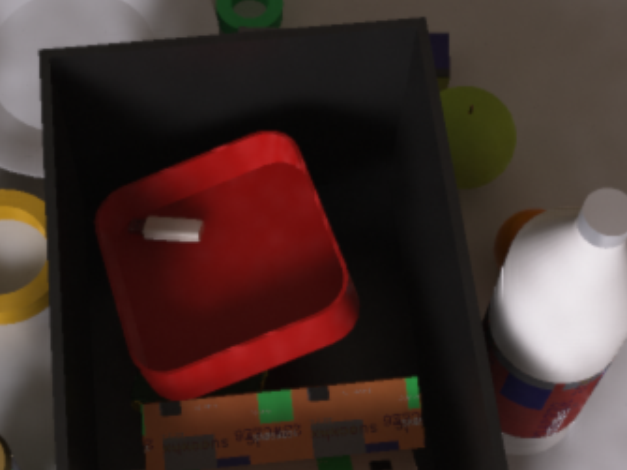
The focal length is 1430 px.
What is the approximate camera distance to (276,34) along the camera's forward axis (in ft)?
3.134

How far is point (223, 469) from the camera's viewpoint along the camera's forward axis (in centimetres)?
97.9

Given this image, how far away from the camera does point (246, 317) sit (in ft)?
3.159

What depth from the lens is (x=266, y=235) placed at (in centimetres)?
99.5

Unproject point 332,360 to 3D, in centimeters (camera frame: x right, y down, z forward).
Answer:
(1.4, 9.5, 108.7)

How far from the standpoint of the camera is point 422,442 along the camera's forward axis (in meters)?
0.946

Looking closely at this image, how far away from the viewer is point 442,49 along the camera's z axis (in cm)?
117.4

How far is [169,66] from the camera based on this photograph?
96.8cm

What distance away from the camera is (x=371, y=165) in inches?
44.58

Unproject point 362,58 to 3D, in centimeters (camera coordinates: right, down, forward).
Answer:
(3.4, -12.1, 99.0)

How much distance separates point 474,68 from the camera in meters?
1.210

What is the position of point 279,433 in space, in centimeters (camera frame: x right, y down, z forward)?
(-2.2, 13.1, 94.3)
